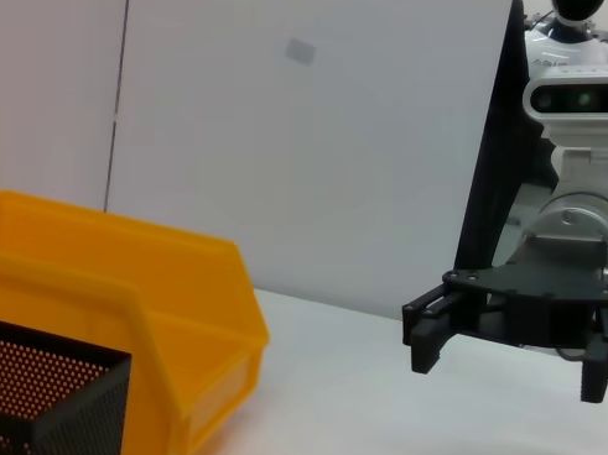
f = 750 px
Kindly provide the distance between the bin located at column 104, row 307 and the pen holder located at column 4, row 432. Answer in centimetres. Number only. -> 12.9
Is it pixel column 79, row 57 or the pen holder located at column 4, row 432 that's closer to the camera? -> pen holder located at column 4, row 432
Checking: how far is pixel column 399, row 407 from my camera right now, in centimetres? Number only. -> 57.8
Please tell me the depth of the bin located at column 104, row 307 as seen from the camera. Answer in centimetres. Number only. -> 37.8
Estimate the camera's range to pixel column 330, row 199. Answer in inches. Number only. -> 32.0
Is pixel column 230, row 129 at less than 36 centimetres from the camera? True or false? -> False
